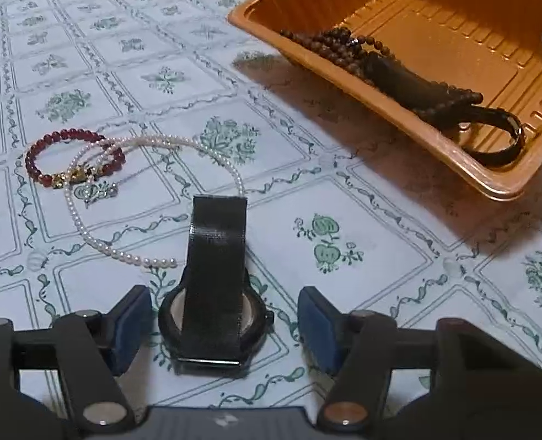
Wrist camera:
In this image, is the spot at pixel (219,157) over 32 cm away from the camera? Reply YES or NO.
NO
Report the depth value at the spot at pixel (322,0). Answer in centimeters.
34.0 cm
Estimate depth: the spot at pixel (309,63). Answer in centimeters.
25.8 cm
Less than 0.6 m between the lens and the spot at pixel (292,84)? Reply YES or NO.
YES
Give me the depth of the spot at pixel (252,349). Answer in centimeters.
14.0 cm
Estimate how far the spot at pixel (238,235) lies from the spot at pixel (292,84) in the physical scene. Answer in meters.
0.202 m
